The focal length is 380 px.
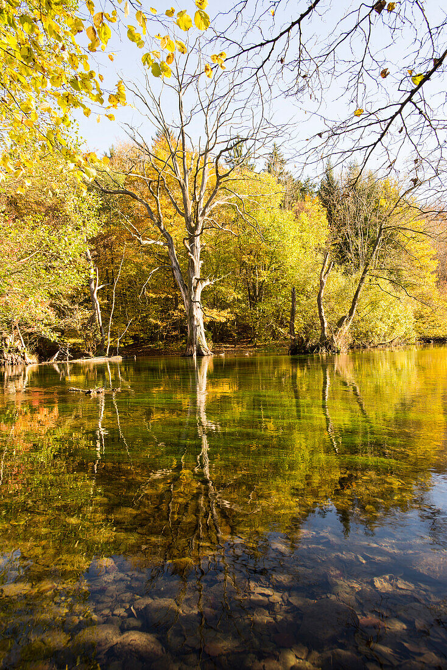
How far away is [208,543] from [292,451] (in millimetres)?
1476

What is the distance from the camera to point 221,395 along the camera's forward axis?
20.8ft

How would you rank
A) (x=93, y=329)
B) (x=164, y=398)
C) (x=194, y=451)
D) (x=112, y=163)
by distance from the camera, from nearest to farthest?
1. (x=194, y=451)
2. (x=164, y=398)
3. (x=93, y=329)
4. (x=112, y=163)

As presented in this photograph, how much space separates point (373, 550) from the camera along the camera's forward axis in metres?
1.74

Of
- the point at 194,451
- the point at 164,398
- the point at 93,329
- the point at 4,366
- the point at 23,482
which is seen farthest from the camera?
the point at 93,329

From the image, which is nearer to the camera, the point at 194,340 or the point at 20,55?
the point at 20,55

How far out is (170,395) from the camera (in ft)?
21.5

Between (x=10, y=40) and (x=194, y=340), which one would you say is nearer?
(x=10, y=40)

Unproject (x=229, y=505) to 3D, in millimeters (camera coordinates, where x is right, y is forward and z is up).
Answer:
(37, 2186, -993)

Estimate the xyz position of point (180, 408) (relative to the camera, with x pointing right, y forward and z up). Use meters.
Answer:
(-0.61, 5.32, -1.04)

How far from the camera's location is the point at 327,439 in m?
3.48

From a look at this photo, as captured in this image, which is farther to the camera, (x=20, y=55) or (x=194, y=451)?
(x=20, y=55)

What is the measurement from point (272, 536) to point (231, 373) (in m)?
8.25

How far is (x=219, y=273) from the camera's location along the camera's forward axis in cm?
2556

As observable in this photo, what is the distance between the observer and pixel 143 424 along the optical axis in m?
4.35

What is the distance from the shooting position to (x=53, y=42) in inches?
294

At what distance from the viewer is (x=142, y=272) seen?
26672 millimetres

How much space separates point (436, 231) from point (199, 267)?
14.5m

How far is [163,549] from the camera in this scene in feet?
5.83

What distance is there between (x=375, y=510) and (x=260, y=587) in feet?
3.05

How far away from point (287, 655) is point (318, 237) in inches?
1059

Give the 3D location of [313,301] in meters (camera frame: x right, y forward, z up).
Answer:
(4.70, 19.53, 1.76)

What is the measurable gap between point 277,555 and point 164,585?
53 cm
